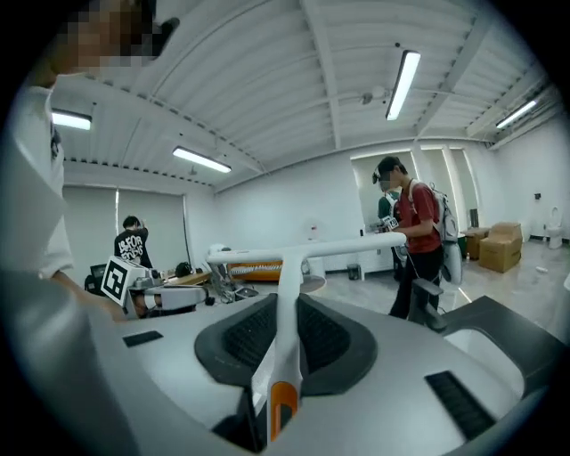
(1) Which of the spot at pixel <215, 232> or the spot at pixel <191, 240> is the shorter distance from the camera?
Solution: spot at pixel <191, 240>
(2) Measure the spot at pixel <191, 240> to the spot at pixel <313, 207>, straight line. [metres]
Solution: 3.32
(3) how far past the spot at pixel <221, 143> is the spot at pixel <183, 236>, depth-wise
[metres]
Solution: 1.18
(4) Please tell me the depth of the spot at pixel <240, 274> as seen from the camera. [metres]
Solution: 3.00
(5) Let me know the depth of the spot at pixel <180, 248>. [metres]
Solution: 3.10
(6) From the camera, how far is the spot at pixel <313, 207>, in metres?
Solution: 3.01
